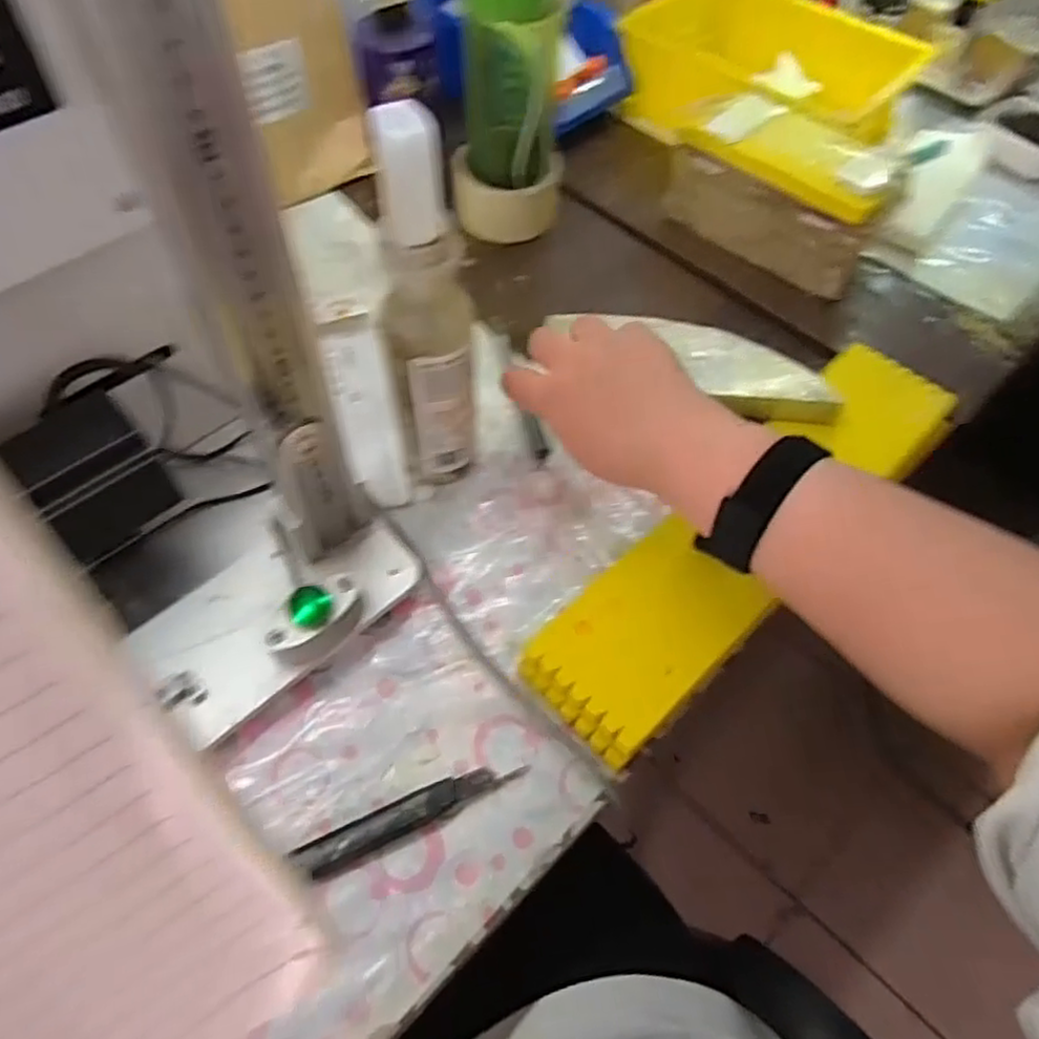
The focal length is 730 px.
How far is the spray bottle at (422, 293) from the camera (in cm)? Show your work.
Edge pixels: (412, 100), (435, 484)
Actual size: about 21.0 cm
Size in pixels = sqrt((435 - 412)^2 + (484 - 100)^2) = 385 px
Distance = focal length * actual size / size in pixels = 730 * 21.0 / 385 = 39.8 cm
